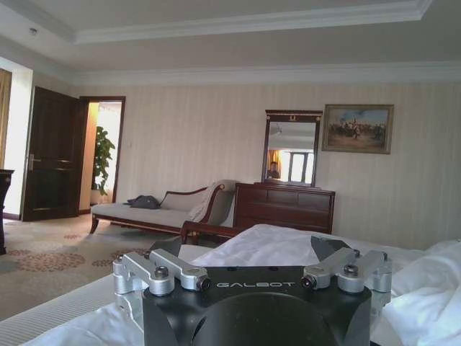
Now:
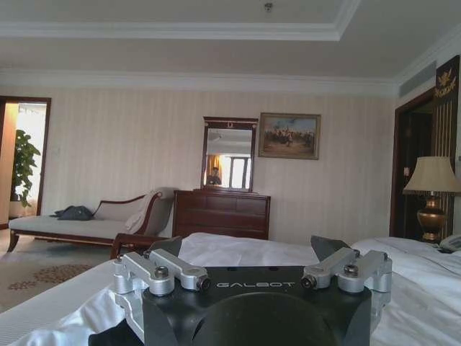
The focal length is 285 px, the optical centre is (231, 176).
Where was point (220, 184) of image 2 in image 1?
[280, 179]
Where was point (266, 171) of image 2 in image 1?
[330, 165]
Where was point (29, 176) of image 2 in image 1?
[106, 168]
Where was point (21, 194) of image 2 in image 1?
[99, 183]
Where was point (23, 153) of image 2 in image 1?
[102, 147]
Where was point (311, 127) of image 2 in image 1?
[382, 118]
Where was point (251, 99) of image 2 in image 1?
[315, 91]
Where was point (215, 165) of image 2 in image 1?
[273, 159]
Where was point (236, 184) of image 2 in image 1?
[296, 179]
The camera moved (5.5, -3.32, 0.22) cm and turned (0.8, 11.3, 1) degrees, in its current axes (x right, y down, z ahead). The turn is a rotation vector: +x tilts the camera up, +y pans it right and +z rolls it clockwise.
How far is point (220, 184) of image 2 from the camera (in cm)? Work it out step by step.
In image 1: (280, 179)
Lens distortion: small
With the camera's turn undone = (280, 179) rotated by (-0.8, -11.3, -1) degrees = (223, 183)
Shift in x = 223 - 220 = 3 px, too small to triangulate
Estimated depth ≈ 366.1 cm
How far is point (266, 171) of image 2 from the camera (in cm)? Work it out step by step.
In image 1: (330, 165)
Lens distortion: small
With the camera's turn undone = (330, 165) rotated by (-0.8, -11.3, -1) degrees = (270, 168)
Shift in x = 270 - 266 = 4 px, too small to triangulate
Estimated depth ≈ 364.0 cm
